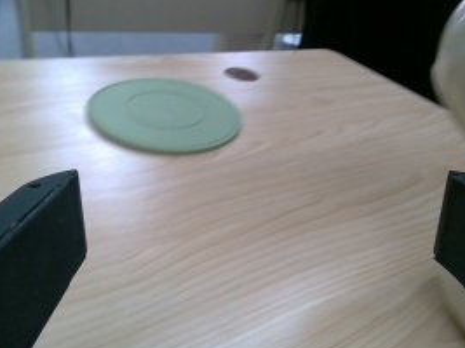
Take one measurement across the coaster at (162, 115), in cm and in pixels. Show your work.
True span ≈ 15.4 cm
Opposite edges: (89, 115), (239, 115)
Apparent span = 239 − 89 = 150 px
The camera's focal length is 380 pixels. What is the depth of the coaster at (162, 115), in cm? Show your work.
Depth = focal length × true span ÷ apparent span = 380 × 15.4 ÷ 150 = 39.0 cm
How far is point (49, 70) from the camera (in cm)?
44.0
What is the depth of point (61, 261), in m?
0.08
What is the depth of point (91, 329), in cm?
19.7
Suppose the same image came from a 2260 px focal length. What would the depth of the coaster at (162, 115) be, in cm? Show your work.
Depth = focal length × true span ÷ apparent span = 2260 × 15.4 ÷ 150 = 232.0 cm
